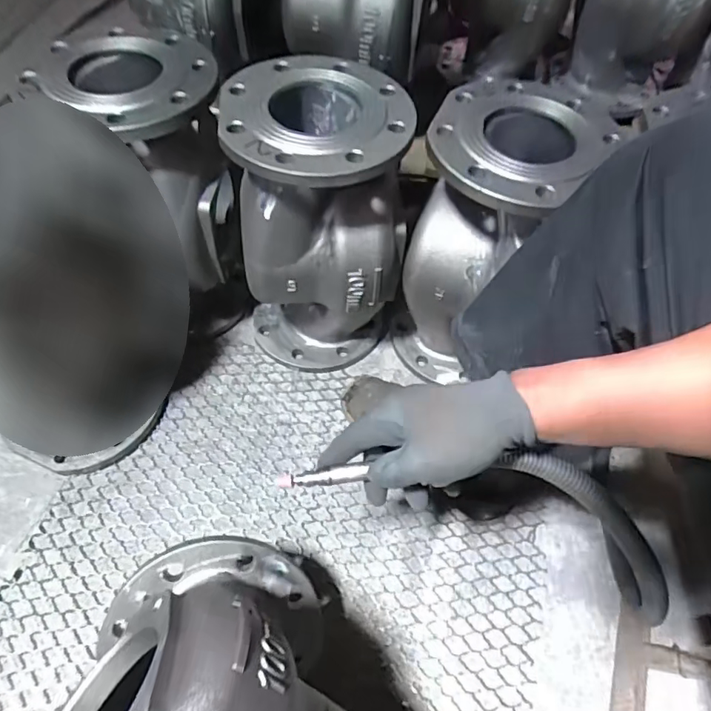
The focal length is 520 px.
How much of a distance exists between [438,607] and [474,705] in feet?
0.342

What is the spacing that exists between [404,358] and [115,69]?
0.534 metres

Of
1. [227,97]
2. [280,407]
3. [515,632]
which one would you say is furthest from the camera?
[280,407]

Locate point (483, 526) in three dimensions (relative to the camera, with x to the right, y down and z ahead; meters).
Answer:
(0.171, 0.228, 0.696)

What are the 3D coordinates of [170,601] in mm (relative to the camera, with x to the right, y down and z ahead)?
(-139, 186, 395)

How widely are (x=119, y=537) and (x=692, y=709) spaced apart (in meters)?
0.703

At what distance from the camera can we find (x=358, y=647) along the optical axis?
0.603 metres

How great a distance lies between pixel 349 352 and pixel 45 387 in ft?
1.353

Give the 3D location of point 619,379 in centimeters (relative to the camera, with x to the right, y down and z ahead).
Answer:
(17.3, 1.6, 34.2)

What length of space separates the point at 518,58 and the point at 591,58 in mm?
149

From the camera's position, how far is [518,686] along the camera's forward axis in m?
0.597

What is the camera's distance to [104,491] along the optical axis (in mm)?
684

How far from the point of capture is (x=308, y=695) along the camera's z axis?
390 millimetres

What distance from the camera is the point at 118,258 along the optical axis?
0.641m

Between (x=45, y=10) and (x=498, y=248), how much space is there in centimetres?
151.8

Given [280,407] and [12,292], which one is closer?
[12,292]

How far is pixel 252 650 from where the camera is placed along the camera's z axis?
1.098 feet

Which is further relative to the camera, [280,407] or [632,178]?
[280,407]

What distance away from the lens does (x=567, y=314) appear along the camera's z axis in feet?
1.562

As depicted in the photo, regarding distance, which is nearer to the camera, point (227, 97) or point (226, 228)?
point (227, 97)

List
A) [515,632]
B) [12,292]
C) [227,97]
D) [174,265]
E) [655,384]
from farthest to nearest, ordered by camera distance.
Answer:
[174,265] → [515,632] → [227,97] → [12,292] → [655,384]

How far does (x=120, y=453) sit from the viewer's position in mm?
702

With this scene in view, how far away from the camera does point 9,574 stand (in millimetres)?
618
